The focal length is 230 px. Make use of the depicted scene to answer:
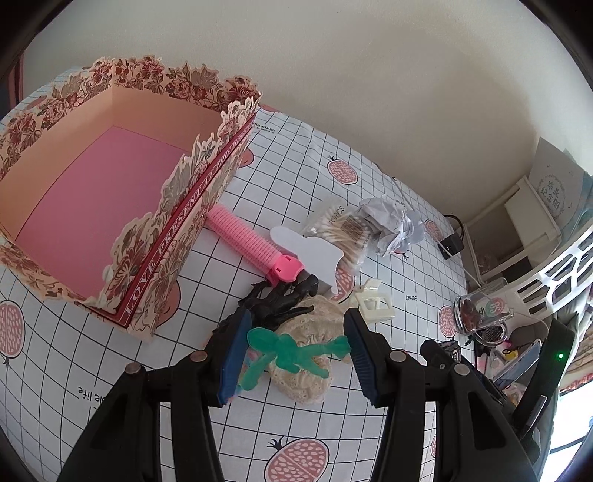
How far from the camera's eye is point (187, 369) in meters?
0.065

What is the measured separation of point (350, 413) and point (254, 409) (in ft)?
0.338

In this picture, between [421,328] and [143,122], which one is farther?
[421,328]

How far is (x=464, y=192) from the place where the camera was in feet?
1.635

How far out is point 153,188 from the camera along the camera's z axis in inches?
8.19

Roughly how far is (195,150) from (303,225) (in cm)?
18.1

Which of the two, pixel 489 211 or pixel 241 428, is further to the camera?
pixel 489 211

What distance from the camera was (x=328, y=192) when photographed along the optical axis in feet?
1.087

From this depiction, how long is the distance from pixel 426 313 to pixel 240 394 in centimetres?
29.5

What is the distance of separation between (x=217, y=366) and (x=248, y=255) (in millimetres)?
149

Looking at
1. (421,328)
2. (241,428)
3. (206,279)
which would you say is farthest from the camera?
(421,328)

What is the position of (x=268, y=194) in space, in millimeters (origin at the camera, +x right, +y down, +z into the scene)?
(-34, -76, 279)

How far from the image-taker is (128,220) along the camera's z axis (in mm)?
181

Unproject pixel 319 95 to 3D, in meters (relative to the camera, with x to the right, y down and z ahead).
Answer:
(0.052, -0.350, 0.407)

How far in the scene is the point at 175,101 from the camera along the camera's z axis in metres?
0.193

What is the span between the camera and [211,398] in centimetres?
6.0

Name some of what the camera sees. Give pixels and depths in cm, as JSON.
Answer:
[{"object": "pink ribbed hair roller", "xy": [252, 245], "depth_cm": 20.9}, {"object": "pink floor", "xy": [123, 191], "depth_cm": 19.0}, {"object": "translucent green plastic bow-shaped clip", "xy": [293, 350], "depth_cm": 10.7}]

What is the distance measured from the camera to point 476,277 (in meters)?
0.458
